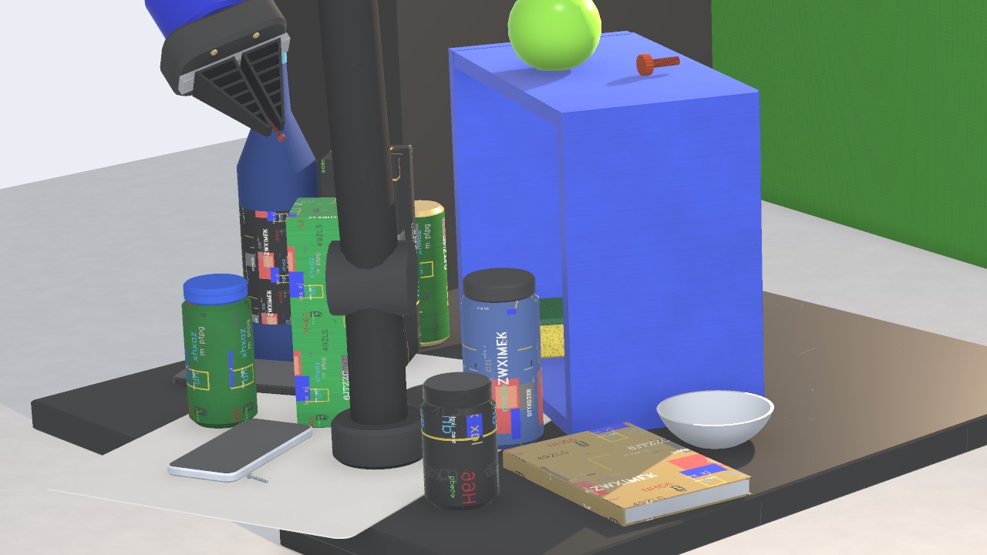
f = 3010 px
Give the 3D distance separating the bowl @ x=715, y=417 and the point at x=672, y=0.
approx. 2.32 meters

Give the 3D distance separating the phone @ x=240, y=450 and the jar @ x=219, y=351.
approx. 0.11 meters

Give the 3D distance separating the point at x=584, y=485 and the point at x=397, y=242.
approx. 0.26 meters

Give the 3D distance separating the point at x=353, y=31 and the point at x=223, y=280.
approx. 0.34 meters

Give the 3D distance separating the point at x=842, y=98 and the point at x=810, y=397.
approx. 4.24 meters

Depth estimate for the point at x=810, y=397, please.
approx. 2.69 meters

